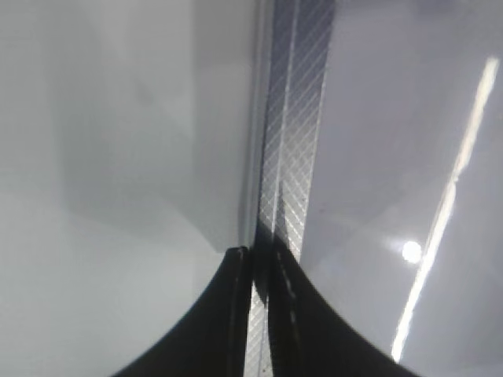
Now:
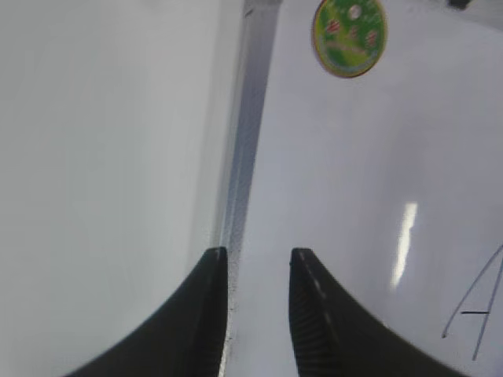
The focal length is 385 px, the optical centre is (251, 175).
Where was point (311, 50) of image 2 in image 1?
out of view
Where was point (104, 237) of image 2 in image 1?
[3, 208]
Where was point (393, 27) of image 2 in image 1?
out of view
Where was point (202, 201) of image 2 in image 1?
[182, 130]
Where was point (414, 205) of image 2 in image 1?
out of view
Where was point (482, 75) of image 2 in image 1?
out of view
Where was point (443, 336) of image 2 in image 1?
out of view
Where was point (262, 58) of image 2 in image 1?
out of view
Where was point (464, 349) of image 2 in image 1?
out of view
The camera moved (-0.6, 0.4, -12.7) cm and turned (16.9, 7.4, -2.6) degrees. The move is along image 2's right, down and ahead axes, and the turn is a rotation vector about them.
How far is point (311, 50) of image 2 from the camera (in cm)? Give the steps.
In image 1: out of view, so can't triangulate
Depth ≈ 24.0 cm
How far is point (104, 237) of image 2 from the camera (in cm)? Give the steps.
In image 1: (3, 208)
Lens distortion: small
With the camera's turn undone = (3, 208) rotated by (-16.9, -7.4, 2.6) degrees = (-101, 324)
Disparity in x = -101 − 104 = -205 px
Pixels from centre = -101 − 251 = -352 px
Depth = (focal length × move right − pixels from centre × move ahead) / disparity = (385 × (-0.6) − (-352) × (-12.7)) / (-205) = (-231 − 4470.4) / (-205) = -4701.4 / (-205) = 22.9 cm
